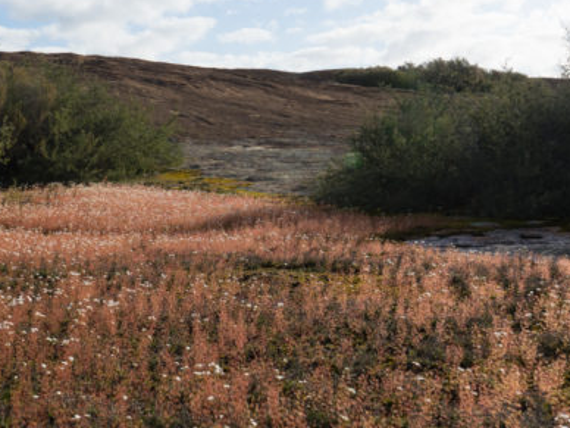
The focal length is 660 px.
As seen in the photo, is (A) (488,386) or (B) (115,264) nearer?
(A) (488,386)

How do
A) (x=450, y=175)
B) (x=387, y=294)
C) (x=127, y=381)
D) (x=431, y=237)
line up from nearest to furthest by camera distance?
(x=127, y=381), (x=387, y=294), (x=431, y=237), (x=450, y=175)

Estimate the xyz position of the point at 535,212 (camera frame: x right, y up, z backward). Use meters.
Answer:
(5.45, -0.02, -15.87)

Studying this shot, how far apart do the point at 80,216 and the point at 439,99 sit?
12.1 m

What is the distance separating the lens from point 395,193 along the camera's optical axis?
18747 mm

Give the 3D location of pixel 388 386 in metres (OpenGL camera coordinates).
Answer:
(0.85, -1.44, -5.65)

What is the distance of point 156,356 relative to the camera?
20.2 ft

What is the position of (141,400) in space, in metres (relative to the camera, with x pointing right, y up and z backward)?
(-1.16, -1.52, -5.21)

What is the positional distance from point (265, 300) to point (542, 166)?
33.8 ft

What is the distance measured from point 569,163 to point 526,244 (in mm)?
4031

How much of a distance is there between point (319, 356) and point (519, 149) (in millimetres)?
11719

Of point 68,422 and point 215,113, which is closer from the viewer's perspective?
point 68,422

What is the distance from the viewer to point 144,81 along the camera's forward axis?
52.4 metres

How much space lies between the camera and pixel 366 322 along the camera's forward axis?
744cm

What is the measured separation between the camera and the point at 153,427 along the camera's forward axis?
475cm

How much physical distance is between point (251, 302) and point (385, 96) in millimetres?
49760

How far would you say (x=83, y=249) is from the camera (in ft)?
35.8

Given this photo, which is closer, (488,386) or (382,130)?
(488,386)

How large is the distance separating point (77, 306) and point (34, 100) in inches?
763

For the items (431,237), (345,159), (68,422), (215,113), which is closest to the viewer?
(68,422)

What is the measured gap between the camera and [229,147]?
124 ft

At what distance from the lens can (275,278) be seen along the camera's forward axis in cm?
952

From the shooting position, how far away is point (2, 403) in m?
4.92
